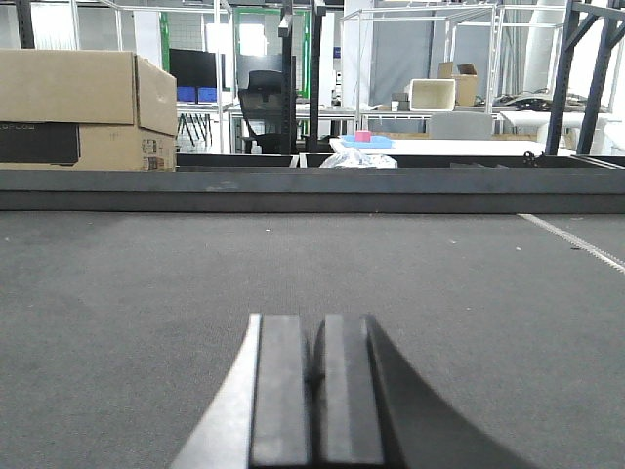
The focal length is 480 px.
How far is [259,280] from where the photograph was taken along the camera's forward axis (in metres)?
0.603

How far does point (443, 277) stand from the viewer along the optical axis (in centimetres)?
62.8

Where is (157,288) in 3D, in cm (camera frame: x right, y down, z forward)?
(-18.3, 8.3, 57.6)

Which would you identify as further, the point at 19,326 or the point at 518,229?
the point at 518,229

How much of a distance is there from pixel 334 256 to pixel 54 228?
1.593ft

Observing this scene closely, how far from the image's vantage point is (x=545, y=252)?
0.723 meters

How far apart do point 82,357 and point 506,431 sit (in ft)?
1.166

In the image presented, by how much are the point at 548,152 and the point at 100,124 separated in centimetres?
157.7

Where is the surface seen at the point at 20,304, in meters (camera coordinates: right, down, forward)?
(-0.322, 0.094, 0.538)

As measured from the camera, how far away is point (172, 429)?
1.125 ft

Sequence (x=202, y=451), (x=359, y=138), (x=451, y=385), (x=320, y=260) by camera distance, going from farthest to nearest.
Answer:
(x=359, y=138)
(x=320, y=260)
(x=451, y=385)
(x=202, y=451)

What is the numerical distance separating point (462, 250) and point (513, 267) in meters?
0.082

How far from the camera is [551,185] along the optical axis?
95.0 centimetres

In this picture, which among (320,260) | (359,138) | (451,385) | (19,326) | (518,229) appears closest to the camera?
(451,385)

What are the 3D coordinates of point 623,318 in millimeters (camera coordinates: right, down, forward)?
(332, 106, 518)

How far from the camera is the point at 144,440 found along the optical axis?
33.3 centimetres

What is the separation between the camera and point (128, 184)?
2.972ft

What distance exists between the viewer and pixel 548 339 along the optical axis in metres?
0.476

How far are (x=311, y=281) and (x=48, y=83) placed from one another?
0.626m

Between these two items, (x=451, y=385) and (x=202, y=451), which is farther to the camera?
(x=451, y=385)

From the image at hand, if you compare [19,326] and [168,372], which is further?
[19,326]

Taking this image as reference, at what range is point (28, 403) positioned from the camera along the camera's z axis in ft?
1.218

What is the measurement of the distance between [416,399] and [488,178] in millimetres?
919
